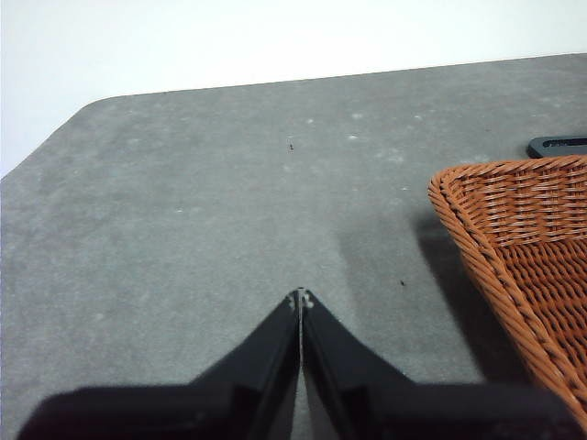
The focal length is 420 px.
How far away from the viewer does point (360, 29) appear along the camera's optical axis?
70.1cm

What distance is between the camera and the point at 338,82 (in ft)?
2.316

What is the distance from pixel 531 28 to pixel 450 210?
0.651 meters

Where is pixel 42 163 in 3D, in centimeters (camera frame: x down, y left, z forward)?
(-7.1, 32.0, 51.9)

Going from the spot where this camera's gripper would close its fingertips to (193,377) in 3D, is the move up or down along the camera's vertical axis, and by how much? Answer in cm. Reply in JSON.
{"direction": "down", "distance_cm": 6.6}

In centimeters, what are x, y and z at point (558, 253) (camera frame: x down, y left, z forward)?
(2.3, -18.3, 29.8)

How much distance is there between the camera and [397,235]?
34.6 cm

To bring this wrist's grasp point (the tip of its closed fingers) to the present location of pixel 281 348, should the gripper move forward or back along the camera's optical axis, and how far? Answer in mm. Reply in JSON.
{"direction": "back", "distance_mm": 40}

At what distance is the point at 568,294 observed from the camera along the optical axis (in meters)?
0.266

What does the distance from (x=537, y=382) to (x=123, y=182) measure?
1.394 feet

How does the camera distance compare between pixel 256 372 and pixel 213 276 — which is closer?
pixel 256 372

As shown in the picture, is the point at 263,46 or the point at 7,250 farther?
the point at 263,46

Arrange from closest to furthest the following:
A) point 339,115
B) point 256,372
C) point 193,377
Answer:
1. point 256,372
2. point 193,377
3. point 339,115

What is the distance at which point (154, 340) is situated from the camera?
27.2cm

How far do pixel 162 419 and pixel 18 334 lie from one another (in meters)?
0.297

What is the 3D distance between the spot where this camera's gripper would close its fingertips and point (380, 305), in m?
0.163

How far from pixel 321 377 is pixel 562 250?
0.916ft

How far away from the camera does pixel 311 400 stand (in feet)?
0.353

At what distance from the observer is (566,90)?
59.2 cm

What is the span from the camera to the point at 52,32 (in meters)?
0.658

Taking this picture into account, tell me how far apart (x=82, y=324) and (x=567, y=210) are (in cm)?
35.6

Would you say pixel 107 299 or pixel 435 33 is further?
pixel 435 33

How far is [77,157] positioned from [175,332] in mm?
354

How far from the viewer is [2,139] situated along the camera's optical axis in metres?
0.734

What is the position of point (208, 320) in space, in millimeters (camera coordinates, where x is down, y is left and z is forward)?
(68, 62, 283)

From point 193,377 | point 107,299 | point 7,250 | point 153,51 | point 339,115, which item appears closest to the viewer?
point 193,377

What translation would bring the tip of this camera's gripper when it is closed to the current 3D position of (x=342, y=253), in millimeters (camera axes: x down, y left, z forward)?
(-1, -34, 199)
